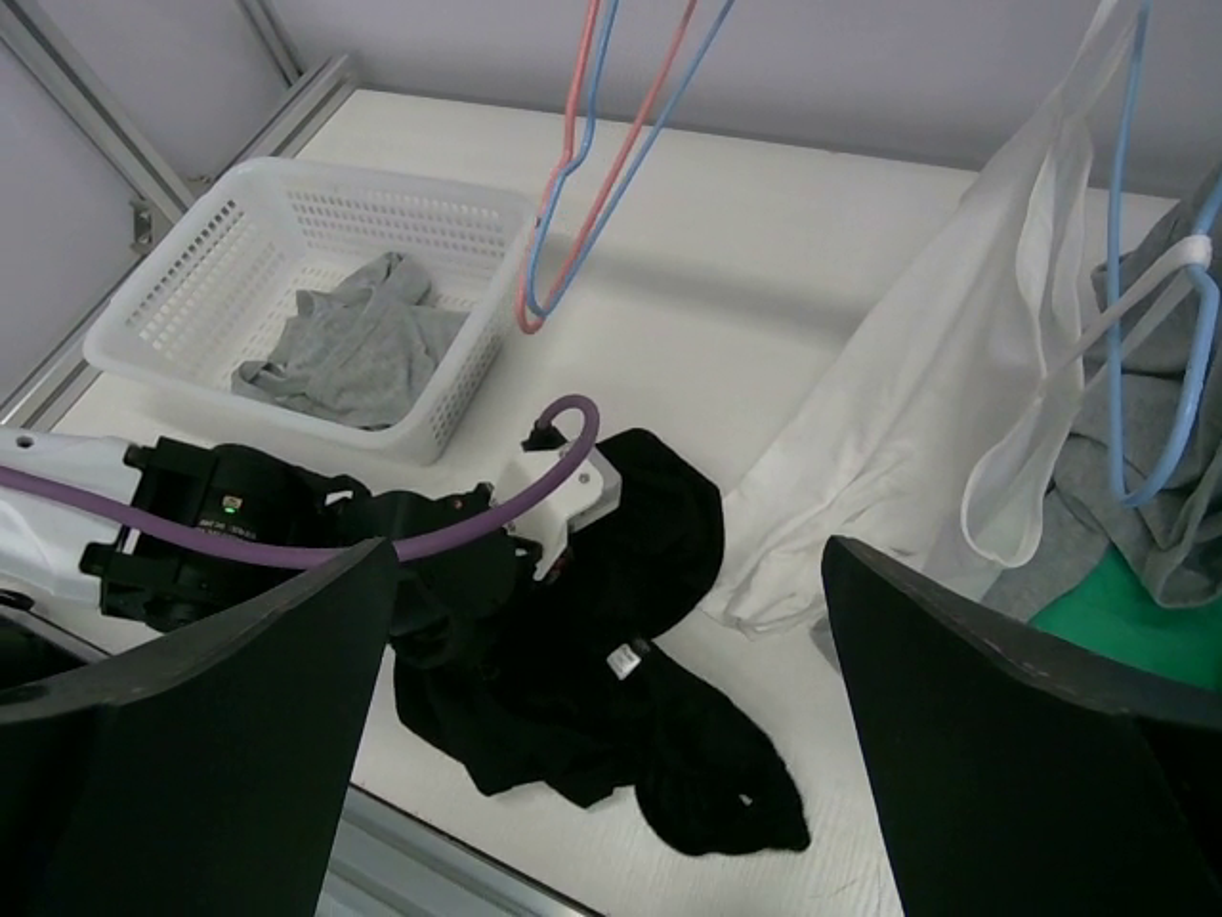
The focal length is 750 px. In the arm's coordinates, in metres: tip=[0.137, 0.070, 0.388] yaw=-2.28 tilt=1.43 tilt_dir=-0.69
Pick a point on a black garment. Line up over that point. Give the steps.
Black garment: pixel (537, 707)
Spot straight below the gripper: (703, 802)
Gap right in the picture ≈ -0.098 m
Gap up in the picture ≈ 0.051 m
Picture right, in the arm's axes = (cos(yaw), sin(yaw)) = (cos(-2.28), sin(-2.28)) = (-0.651, -0.759)
Picture up, in the arm's axes = (-sin(yaw), cos(yaw)) = (0.759, -0.651)
Move = gap right * picture right + gap up * picture up = -0.098 * (-0.651, -0.759) + 0.051 * (0.759, -0.651) = (0.103, 0.041) m
Target = tip + move = (0.137, 0.070) + (0.103, 0.041) = (0.240, 0.111) m
Length of the move = sqrt(0.103^2 + 0.041^2) = 0.111 m
Lined up before moving (within 0.02 m)? 0.111 >= 0.02, so no
